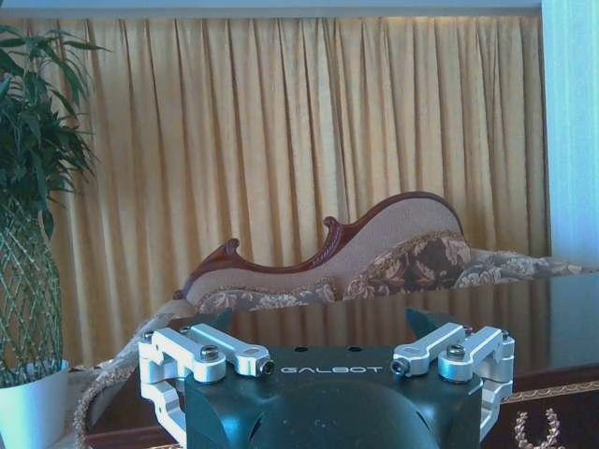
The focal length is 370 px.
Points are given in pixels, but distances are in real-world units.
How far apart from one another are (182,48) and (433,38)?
1.80 meters

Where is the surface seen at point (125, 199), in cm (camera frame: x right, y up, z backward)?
(-116.9, 19.6, -245.2)

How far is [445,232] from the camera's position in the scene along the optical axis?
1925 mm

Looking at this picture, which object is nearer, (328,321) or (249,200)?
(328,321)

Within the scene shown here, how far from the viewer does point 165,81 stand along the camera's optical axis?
2.44 m

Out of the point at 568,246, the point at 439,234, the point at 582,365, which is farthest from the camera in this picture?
the point at 568,246

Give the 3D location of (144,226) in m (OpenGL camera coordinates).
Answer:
(-1.057, 0.015, -2.486)

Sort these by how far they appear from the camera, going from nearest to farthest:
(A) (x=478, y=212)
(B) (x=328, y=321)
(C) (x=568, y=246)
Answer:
(B) (x=328, y=321), (C) (x=568, y=246), (A) (x=478, y=212)

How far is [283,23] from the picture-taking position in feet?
8.29

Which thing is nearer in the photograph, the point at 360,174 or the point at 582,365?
the point at 582,365

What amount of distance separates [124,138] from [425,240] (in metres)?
1.99

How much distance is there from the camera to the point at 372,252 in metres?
2.06

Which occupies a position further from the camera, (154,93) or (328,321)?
(154,93)

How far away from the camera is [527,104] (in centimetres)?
280.3

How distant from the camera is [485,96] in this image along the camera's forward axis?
2762 mm

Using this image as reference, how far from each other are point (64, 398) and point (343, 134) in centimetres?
228.7

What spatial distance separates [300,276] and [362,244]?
395 millimetres

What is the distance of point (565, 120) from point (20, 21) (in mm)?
3450

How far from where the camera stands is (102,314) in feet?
8.07

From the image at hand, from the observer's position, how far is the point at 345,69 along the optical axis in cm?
261.8

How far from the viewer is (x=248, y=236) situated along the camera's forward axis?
257.9 cm

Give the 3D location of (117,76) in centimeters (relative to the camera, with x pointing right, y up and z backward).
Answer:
(-120.2, 100.2, -239.7)

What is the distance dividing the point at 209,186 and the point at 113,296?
38.07 inches
